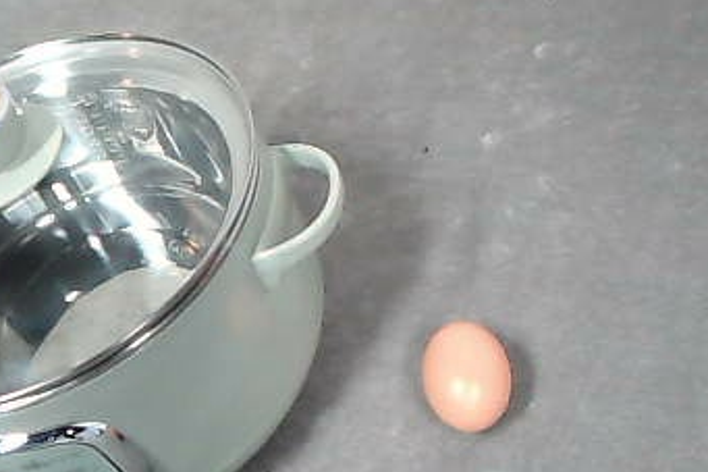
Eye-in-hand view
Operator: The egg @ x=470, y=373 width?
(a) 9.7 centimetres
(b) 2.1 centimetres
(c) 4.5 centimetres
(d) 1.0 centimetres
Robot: c
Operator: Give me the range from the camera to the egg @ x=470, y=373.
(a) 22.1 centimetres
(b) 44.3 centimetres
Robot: b
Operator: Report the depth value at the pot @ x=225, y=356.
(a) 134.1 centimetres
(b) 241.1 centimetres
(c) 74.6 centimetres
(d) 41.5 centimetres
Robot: d
